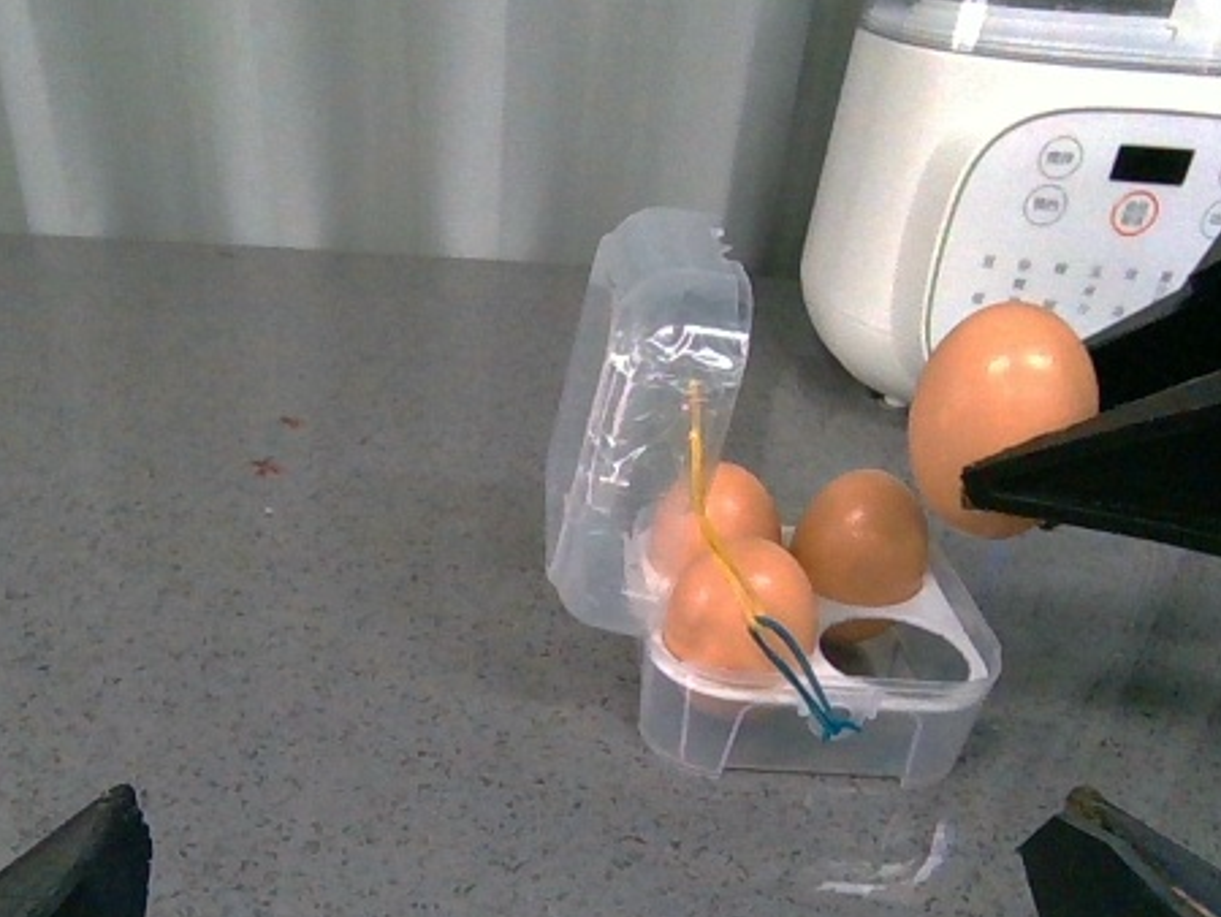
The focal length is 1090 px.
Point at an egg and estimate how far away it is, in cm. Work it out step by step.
Position in the image: (1010, 378)
Edges: (940, 515), (1053, 314)
Span in pixels = √((1053 - 940)² + (515 - 314)²) = 231 px
Actual span ≈ 5.3 cm
Depth = focal length × actual span / span in pixels = 1090 × 5.3 / 231 = 25.0 cm
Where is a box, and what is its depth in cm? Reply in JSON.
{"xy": [666, 326], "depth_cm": 24.6}
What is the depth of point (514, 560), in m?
0.41
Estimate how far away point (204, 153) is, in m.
0.72
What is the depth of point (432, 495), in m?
0.45
